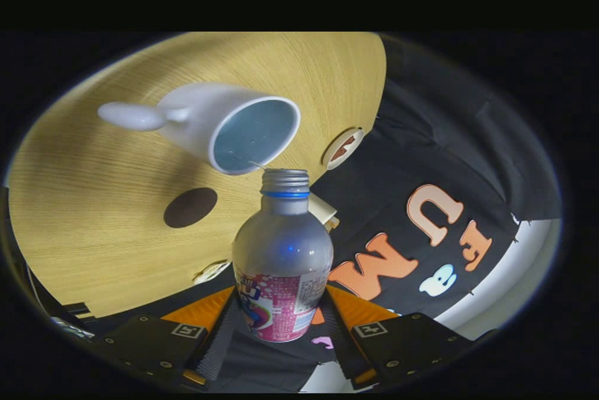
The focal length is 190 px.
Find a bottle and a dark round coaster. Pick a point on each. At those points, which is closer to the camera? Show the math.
Bottle: at (282, 260), depth ≈ 10.0 cm
Dark round coaster: at (190, 207), depth ≈ 28.8 cm
Compare the depths: 10.0 < 28.8
Closer: bottle
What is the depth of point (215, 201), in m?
0.33
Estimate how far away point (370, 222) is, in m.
0.77
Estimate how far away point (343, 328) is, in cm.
8.0
